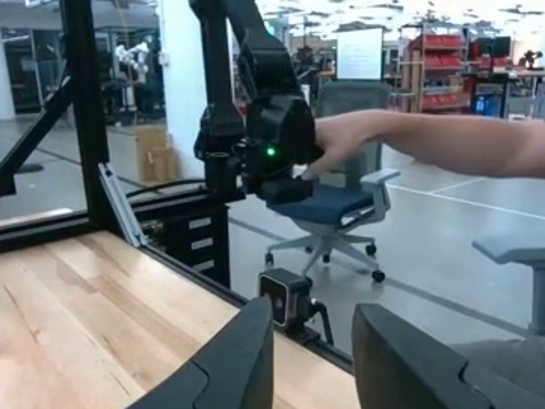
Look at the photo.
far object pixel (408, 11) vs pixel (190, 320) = Pixel (408, 11)
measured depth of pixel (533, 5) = 4.26 m
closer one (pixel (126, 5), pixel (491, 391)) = Pixel (491, 391)
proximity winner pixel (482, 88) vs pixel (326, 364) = Pixel (326, 364)
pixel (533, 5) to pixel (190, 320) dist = 4.77 m
